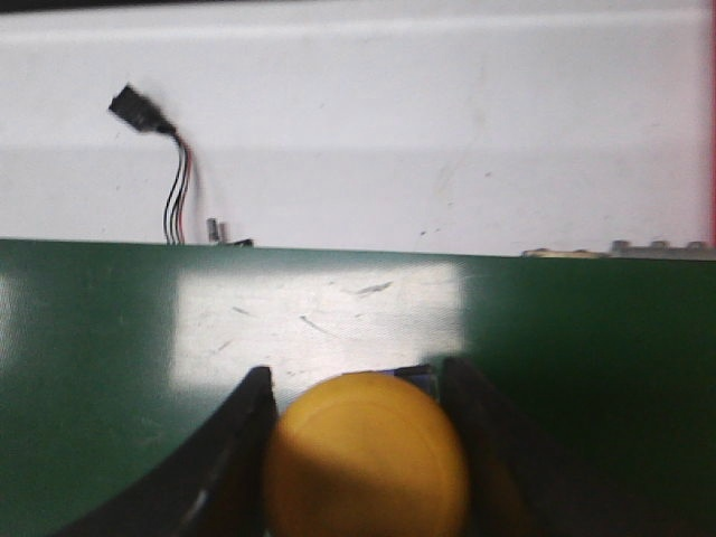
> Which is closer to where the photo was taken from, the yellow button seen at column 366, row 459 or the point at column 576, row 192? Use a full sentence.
For the yellow button seen at column 366, row 459 versus the point at column 576, row 192, closer to the camera is the yellow button seen at column 366, row 459.
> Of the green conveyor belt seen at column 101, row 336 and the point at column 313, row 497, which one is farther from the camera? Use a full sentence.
Comparing the green conveyor belt seen at column 101, row 336 and the point at column 313, row 497, the more distant object is the green conveyor belt seen at column 101, row 336.
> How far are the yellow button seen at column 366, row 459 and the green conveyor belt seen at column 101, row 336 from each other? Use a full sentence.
A string stretched from the yellow button seen at column 366, row 459 to the green conveyor belt seen at column 101, row 336 would measure 0.200 m.
